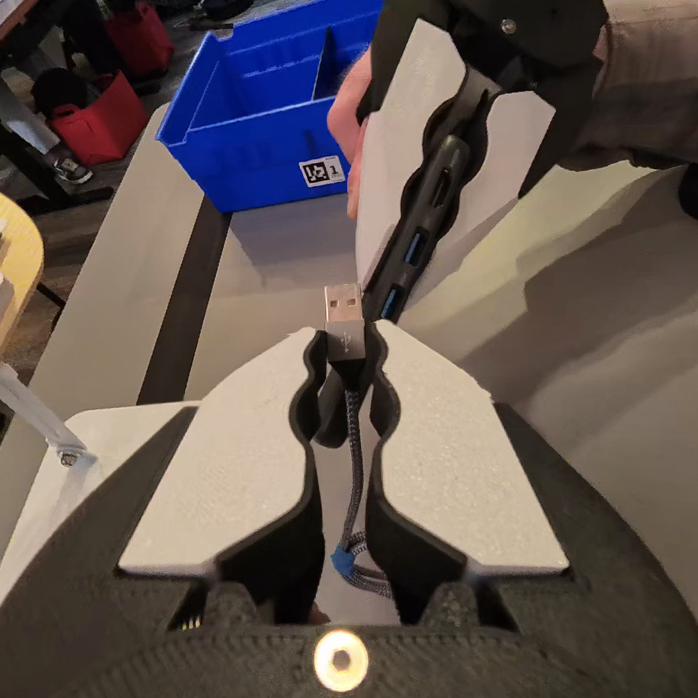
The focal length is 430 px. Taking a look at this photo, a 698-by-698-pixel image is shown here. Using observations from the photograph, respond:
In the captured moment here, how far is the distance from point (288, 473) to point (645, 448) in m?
0.265

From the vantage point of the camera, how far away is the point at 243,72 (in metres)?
0.544

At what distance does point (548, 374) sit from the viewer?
297mm

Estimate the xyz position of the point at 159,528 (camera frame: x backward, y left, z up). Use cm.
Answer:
(-6.7, 3.0, -2.9)

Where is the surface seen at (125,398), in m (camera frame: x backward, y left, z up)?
(-0.384, 0.201, -0.046)

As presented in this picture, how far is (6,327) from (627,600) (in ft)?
0.914

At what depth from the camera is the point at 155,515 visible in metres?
0.069

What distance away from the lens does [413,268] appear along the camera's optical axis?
0.150 metres

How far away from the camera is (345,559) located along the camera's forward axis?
8.05 inches

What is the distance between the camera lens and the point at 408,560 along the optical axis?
0.068 m

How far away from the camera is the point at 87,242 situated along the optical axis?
2.039m

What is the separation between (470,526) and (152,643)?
4.7 centimetres

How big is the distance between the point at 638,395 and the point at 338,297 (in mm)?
234

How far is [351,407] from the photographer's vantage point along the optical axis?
0.470ft

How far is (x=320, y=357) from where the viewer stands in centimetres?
12.0

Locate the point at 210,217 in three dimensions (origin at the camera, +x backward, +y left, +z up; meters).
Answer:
(-0.499, 0.159, 0.150)
